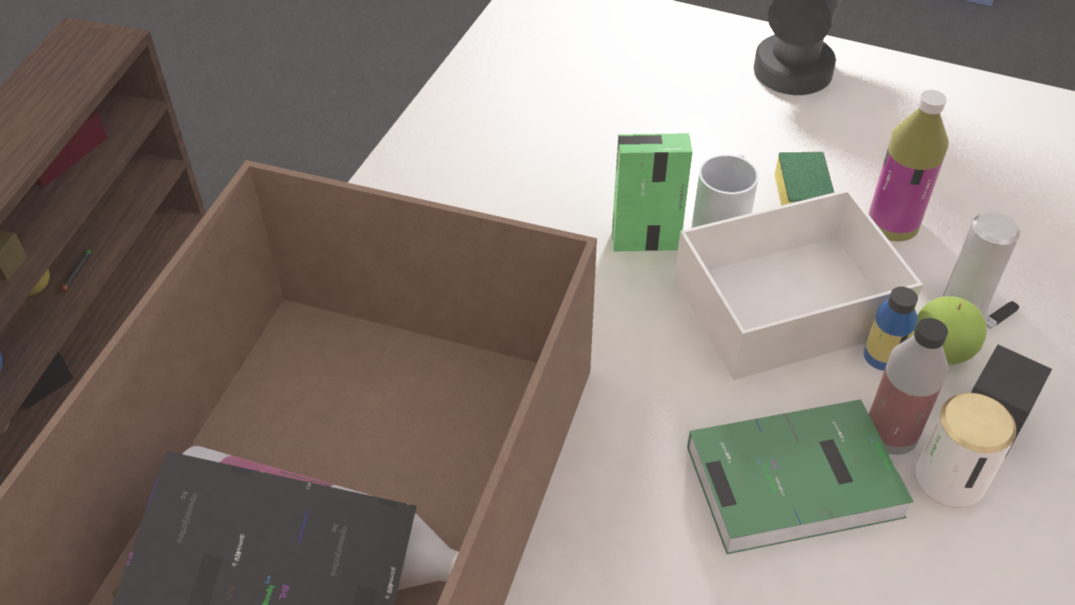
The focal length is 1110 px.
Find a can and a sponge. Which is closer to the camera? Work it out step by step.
Can: pixel (983, 259), depth ~ 128.0 cm
Sponge: pixel (802, 176), depth ~ 147.0 cm
Comparison: 128.0 < 147.0
Closer: can
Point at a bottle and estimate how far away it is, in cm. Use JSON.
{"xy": [891, 326], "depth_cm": 124.9}
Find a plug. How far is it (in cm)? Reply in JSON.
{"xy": [1001, 314], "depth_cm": 134.8}
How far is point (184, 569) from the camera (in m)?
0.998
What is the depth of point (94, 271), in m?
1.815
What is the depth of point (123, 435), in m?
1.095
